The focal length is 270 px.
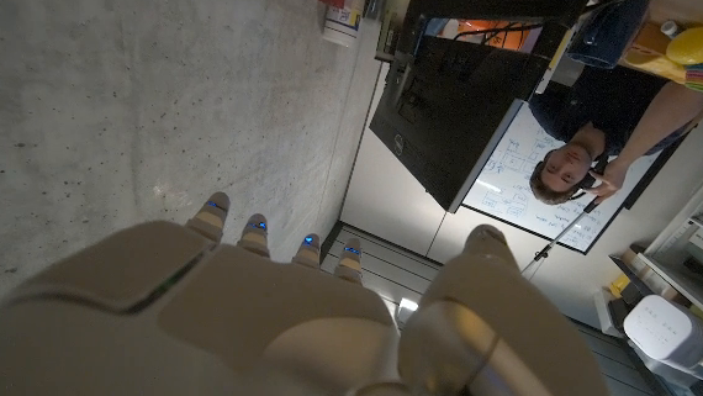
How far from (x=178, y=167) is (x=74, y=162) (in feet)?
0.53

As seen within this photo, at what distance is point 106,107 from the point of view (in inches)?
13.79

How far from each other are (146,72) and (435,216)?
2178 mm

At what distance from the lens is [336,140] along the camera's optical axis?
1.52 m

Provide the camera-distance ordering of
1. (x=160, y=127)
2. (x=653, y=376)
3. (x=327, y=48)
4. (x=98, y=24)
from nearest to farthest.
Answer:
1. (x=98, y=24)
2. (x=160, y=127)
3. (x=327, y=48)
4. (x=653, y=376)

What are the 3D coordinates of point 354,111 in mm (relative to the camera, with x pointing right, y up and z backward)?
(21, 503, -1726)

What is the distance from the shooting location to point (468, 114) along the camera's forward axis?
2.204 feet

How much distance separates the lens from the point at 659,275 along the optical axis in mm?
1787

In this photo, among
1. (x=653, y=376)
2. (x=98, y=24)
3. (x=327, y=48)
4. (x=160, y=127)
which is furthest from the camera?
(x=653, y=376)

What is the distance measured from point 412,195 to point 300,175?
1.36m

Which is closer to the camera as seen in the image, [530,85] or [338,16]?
[530,85]

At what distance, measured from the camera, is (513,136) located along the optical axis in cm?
172.7

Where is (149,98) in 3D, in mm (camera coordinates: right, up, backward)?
(-291, 133, -401)

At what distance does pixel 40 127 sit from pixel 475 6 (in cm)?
60.6

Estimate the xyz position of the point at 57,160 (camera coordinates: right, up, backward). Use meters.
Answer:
(-0.337, 0.039, -0.320)

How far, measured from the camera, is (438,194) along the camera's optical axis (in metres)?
0.72

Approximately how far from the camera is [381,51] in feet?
2.89

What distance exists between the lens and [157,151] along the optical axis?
44.4cm

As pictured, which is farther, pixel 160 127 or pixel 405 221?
pixel 405 221

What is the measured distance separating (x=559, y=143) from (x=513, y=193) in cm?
37.7

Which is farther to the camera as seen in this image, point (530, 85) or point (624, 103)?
point (624, 103)

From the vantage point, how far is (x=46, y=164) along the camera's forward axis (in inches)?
12.22

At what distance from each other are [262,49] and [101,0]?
333 mm
